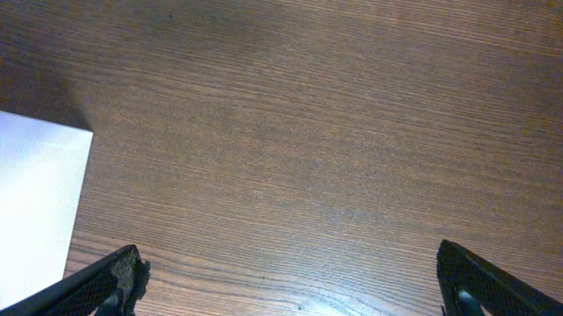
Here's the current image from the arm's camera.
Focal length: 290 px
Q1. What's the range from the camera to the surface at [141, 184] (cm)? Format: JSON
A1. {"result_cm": 25.7}

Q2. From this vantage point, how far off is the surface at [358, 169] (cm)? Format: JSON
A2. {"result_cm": 26.5}

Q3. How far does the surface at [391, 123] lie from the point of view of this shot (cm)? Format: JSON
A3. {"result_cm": 27.0}

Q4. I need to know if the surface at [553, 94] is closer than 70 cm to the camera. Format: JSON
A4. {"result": true}

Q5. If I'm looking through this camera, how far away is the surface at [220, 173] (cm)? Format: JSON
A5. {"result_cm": 26.0}

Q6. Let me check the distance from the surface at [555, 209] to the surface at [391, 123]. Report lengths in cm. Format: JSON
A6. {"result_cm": 17.8}

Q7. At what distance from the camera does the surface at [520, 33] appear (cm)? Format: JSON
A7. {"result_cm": 28.1}

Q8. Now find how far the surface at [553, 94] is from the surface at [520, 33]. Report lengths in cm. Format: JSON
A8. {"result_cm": 6.8}

